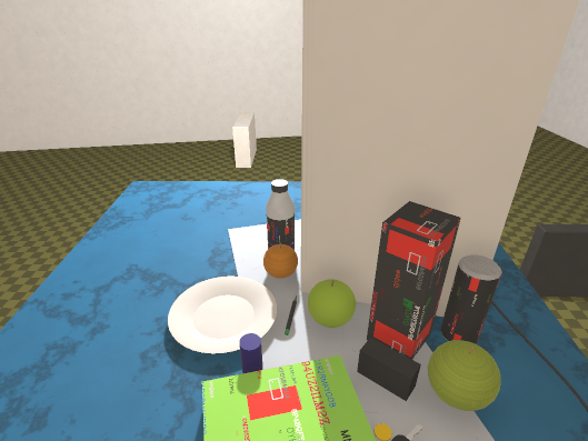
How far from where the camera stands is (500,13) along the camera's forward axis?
40.8cm

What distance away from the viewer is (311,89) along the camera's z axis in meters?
0.495

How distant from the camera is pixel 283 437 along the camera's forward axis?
41.7cm

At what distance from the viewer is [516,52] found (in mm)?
421

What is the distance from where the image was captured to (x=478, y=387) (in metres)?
0.442

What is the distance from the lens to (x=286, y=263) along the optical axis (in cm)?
67.0

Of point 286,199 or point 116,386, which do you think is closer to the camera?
point 116,386

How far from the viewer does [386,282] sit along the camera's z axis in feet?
1.667

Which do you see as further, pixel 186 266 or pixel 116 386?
pixel 186 266

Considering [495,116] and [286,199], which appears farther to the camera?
[286,199]

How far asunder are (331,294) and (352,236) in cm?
9.4

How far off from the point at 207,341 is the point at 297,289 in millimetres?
185

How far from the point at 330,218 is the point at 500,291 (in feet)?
1.119

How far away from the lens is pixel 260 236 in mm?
825

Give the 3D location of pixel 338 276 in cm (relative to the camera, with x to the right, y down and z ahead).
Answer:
(7.3, 9.1, 63.3)

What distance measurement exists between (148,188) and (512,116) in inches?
34.05

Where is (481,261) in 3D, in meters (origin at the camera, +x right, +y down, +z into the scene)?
(0.254, 0.056, 0.527)
